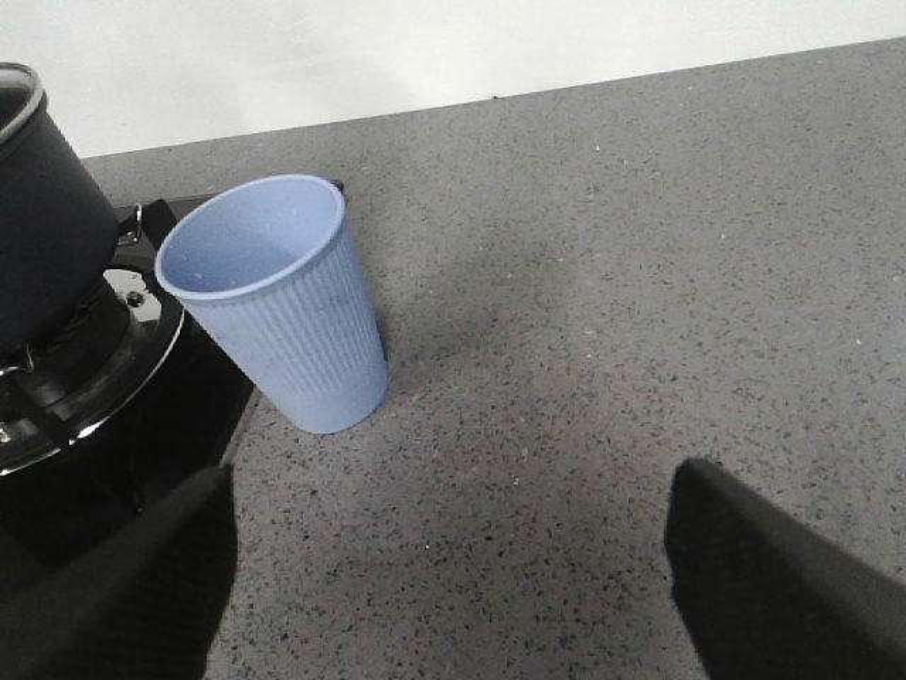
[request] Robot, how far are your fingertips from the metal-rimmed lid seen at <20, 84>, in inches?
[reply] 14.1
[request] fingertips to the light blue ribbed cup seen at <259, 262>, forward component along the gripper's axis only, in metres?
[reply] 0.229
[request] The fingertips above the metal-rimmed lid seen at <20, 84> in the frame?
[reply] no
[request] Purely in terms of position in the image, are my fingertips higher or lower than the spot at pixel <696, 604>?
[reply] higher
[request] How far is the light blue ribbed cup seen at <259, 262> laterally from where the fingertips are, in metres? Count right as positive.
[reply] -0.094
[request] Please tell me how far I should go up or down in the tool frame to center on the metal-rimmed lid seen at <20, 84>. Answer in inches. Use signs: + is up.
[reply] 2.4
